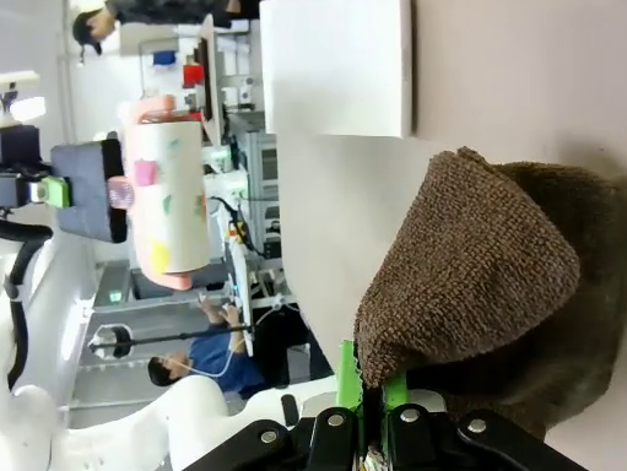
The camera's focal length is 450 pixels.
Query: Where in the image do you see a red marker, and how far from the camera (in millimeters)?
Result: I can't see the red marker here.
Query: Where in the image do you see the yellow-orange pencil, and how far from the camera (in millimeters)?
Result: I can't answer that: there isn't a yellow-orange pencil in the photo.
